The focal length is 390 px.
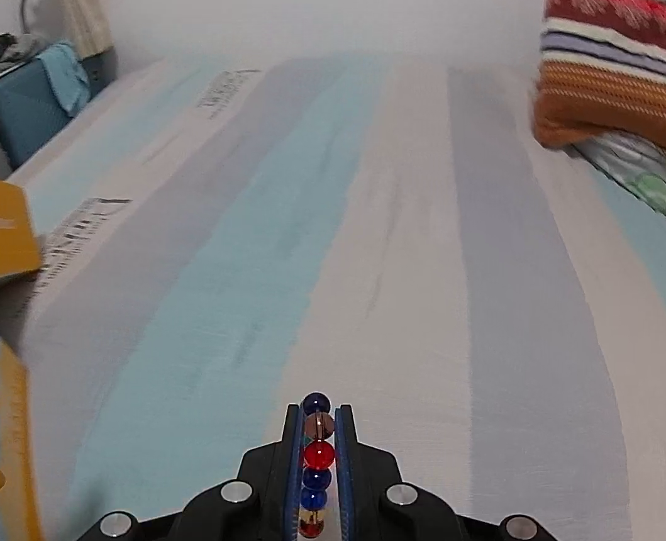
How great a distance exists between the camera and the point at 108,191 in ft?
1.876

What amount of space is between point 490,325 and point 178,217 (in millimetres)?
403

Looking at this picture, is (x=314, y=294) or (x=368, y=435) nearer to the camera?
(x=368, y=435)

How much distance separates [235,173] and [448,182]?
1.041ft

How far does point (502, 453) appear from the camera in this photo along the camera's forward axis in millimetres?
245

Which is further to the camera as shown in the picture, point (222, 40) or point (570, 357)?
point (222, 40)

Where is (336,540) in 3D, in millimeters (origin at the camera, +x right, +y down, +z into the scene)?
(3, 172, 205)

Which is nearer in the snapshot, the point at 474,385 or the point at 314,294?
the point at 474,385

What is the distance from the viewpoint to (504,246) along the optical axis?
0.434 meters

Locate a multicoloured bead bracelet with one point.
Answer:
(316, 467)

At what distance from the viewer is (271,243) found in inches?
17.20

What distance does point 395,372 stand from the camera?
0.998ft

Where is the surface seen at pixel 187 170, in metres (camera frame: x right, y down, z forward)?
(-0.237, -0.172, 0.598)

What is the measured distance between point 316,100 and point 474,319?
0.627 metres

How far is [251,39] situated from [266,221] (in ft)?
2.746

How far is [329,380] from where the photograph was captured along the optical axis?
0.299m

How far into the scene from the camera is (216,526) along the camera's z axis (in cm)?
5.6

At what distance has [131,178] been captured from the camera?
59.6 centimetres
